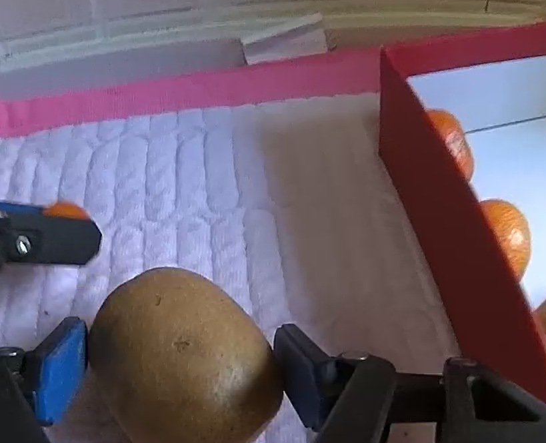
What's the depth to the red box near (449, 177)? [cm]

Roughly 18.0 centimetres.

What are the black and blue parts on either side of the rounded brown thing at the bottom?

The gripper's fingers.

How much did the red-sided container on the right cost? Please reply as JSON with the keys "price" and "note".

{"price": null, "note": "The photo doesn't show what the container cost, so I can't tell."}

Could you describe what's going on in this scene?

A rounded brownish object sits between the dark fingers of a gripper, above a pale quilted cloth with a pink edge. On the right is a container with red sides and a white interior, holding some round orange items. Another dark piece with a bit of orange pokes in from the left.

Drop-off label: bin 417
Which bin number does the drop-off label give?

Bin 417.

